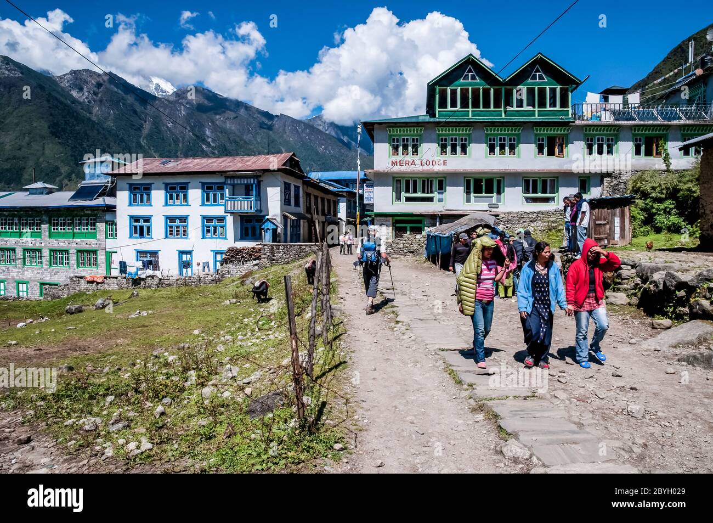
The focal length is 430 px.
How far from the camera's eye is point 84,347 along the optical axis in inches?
458

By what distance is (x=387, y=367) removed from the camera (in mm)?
7371

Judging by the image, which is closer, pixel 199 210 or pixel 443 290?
pixel 443 290

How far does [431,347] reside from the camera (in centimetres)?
822

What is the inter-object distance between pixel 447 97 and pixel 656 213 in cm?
1575

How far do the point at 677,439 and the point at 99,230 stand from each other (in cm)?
4235

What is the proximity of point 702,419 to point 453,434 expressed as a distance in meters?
2.86

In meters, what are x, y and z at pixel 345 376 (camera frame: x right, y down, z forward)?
(-0.18, 1.86, 6.94)

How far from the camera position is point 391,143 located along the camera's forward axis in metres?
31.9

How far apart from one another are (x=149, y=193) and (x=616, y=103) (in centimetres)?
3747

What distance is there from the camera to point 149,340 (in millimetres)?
11891

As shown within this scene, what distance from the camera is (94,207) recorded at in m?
37.5

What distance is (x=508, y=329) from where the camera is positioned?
964 cm

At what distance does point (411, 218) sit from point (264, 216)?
37.9 feet

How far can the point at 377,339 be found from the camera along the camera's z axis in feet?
29.8

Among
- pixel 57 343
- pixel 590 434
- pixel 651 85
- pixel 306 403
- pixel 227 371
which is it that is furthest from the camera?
pixel 651 85

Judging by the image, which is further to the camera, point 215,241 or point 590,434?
point 215,241

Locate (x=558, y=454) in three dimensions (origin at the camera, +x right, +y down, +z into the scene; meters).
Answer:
(2.04, 1.94, 4.32)

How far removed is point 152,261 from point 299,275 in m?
21.1

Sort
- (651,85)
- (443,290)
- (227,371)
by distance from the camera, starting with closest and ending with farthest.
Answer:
(227,371) < (443,290) < (651,85)

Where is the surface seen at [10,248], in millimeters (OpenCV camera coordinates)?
(-32399, -1182, 40219)

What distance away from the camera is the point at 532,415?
5164mm

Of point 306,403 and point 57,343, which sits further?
point 57,343
